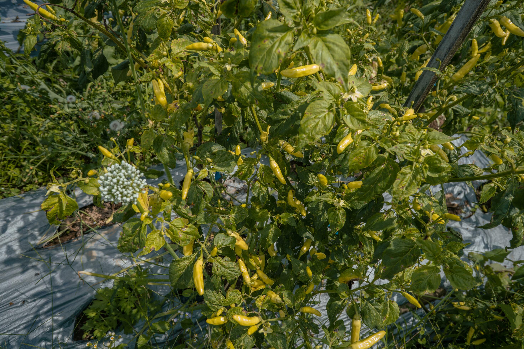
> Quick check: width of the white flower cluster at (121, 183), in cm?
6 centimeters.
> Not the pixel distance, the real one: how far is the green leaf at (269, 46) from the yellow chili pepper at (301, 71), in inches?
3 inches.
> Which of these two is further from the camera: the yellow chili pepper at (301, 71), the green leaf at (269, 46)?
The yellow chili pepper.
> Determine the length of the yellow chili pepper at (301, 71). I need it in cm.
5 centimeters.
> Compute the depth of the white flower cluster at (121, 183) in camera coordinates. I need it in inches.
19 inches.
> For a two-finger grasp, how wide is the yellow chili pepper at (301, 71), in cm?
1 centimeter.
